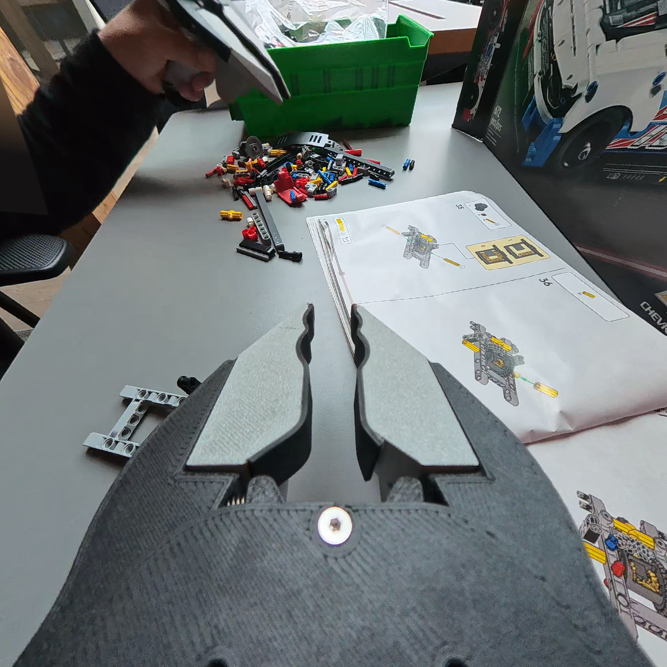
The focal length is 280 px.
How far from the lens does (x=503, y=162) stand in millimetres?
359

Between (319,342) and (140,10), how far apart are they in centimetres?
38.7

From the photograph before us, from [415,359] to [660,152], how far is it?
10.05 inches

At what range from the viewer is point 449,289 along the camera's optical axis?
0.232 m

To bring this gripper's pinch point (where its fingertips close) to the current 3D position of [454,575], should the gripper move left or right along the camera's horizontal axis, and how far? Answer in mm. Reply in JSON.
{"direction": "right", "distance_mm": 19}

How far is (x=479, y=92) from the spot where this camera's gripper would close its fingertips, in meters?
0.440

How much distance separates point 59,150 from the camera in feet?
1.060

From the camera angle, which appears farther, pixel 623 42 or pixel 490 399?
pixel 623 42

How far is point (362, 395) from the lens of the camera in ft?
0.270

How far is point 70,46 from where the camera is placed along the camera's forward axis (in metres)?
3.052

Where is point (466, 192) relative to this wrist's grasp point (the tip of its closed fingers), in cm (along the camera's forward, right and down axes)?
(17.3, 15.5, -15.1)

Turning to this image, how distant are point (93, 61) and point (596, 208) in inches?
20.16

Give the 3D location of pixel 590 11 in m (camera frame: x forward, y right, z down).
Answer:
(0.235, 0.216, -0.271)

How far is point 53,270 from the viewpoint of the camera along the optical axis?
0.325 metres

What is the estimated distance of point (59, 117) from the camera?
0.310 meters

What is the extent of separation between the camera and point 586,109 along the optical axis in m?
0.244

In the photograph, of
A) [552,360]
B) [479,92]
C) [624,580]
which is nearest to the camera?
[624,580]

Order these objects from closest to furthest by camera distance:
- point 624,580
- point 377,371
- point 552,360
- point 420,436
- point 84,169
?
1. point 420,436
2. point 377,371
3. point 624,580
4. point 552,360
5. point 84,169

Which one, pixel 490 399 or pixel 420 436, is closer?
pixel 420 436

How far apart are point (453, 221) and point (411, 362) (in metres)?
0.256

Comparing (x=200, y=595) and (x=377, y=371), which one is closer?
(x=200, y=595)

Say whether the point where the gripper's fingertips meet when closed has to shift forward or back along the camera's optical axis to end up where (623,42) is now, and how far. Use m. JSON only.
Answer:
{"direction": "forward", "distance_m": 0.059}

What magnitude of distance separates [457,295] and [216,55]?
0.361 meters

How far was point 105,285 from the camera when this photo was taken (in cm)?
26.3

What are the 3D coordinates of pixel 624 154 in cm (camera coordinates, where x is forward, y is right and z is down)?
(21.5, 22.4, -13.8)

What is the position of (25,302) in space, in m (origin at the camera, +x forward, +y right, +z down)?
(1.220, -1.343, -0.137)

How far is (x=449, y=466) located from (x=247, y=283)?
0.759 feet
